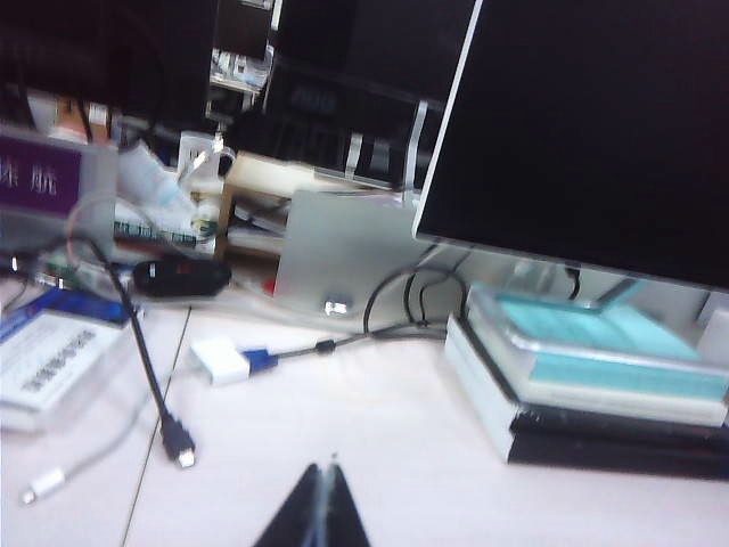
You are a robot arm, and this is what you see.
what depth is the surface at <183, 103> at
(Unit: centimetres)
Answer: 66.5
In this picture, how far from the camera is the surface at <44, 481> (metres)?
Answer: 0.357
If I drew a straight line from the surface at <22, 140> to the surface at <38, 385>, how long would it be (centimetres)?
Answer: 27.7
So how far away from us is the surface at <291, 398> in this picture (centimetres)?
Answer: 51.5
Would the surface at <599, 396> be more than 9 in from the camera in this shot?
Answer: Yes
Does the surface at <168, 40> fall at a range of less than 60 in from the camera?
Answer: Yes
